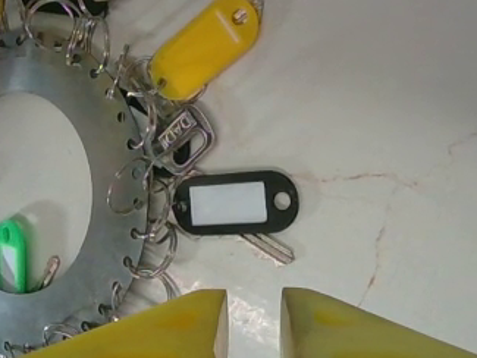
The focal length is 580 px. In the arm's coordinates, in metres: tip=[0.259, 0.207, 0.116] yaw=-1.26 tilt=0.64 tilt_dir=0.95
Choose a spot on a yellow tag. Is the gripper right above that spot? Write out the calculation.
Yellow tag: at (207, 46)
Spot straight below the gripper: (379, 226)
Offset right in the picture ≈ -0.061 m
Offset up in the picture ≈ 0.062 m
Picture right, in the arm's axes = (cos(yaw), sin(yaw)) = (cos(-1.26), sin(-1.26)) = (0.306, -0.952)
Picture up, in the arm's axes = (-sin(yaw), cos(yaw)) = (0.952, 0.306)
Move = offset right × picture right + offset up × picture up = -0.061 × (0.306, -0.952) + 0.062 × (0.952, 0.306) = (0.040, 0.077) m
New position = tip + move = (0.259, 0.207) + (0.040, 0.077) = (0.299, 0.284) m
Length of the move = √(0.040² + 0.077²) = 0.087 m
Lined up (within 0.02 m)? 0.087 ≥ 0.02, so no
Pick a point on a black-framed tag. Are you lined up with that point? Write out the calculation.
Black-framed tag: at (237, 204)
Spot straight below the gripper: (379, 226)
Offset right in the picture ≈ -0.051 m
Offset up in the picture ≈ 0.005 m
Picture right, in the arm's axes = (cos(yaw), sin(yaw)) = (cos(-1.26), sin(-1.26)) = (0.306, -0.952)
Picture up, in the arm's axes = (-sin(yaw), cos(yaw)) = (0.952, 0.306)
Move = offset right × picture right + offset up × picture up = -0.051 × (0.306, -0.952) + 0.005 × (0.952, 0.306) = (-0.011, 0.050) m
New position = tip + move = (0.259, 0.207) + (-0.011, 0.050) = (0.248, 0.257) m
Length of the move = √((-0.011)² + 0.050²) = 0.051 m
Lined up (within 0.02 m)? 0.051 ≥ 0.02, so no
